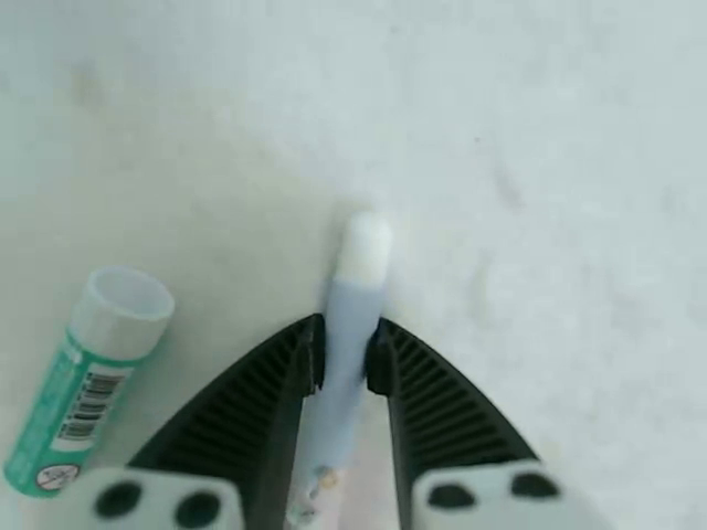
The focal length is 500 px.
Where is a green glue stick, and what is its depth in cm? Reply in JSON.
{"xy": [122, 315], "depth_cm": 11.3}
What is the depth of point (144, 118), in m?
0.123
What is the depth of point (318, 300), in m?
0.132
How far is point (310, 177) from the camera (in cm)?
12.3
